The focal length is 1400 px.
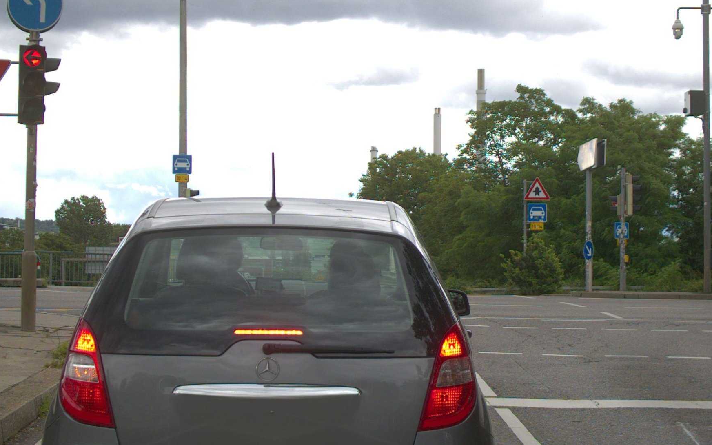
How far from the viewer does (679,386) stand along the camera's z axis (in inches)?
507

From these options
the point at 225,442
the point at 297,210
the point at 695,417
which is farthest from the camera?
the point at 695,417

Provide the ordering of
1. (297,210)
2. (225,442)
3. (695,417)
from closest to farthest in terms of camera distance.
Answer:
(225,442) → (297,210) → (695,417)

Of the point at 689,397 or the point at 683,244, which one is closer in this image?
the point at 689,397

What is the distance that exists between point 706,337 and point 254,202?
1414 centimetres

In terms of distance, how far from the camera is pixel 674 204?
177ft

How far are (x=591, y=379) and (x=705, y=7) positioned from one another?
58.7 feet

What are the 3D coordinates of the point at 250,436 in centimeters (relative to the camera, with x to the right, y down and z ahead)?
(-38, 77, 504)

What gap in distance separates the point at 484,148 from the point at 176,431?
69.5 meters

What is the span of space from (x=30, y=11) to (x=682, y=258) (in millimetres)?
40368

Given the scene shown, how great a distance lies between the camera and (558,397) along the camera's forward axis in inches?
472

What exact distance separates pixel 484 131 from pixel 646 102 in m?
14.5

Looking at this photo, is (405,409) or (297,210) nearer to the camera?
(405,409)

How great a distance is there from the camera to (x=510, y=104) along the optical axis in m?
74.4

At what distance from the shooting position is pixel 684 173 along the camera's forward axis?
5513 centimetres

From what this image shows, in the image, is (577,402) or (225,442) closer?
(225,442)

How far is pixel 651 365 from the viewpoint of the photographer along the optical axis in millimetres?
14857

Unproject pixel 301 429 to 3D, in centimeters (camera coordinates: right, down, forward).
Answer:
(-20, 75, 506)

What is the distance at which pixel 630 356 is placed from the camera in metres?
15.9

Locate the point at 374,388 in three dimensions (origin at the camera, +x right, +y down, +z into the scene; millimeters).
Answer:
(66, 596, 5063)

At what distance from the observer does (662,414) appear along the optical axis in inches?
433

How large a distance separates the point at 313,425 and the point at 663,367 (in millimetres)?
10101

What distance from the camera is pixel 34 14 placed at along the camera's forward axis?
15.2 meters
